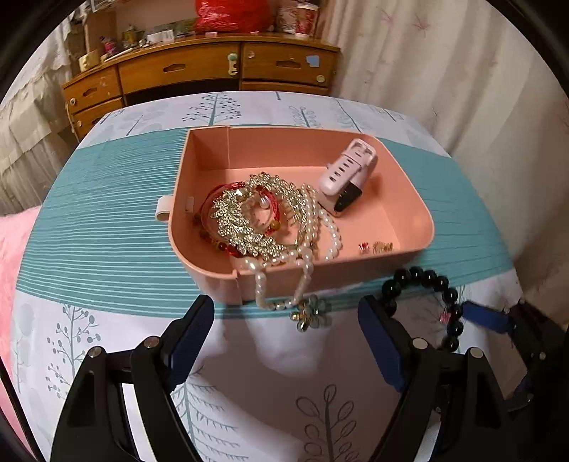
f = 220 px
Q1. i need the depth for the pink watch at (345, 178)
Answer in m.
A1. Approximately 0.139 m.

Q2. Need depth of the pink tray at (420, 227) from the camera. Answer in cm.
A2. Roughly 14.4 cm.

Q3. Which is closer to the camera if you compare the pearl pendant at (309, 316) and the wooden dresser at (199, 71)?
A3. The closer one is the pearl pendant.

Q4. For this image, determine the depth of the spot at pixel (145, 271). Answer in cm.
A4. Roughly 13.5 cm.

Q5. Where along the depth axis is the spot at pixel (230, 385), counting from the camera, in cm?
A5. Close to 10.6 cm.

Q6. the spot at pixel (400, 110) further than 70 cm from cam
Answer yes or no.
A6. No

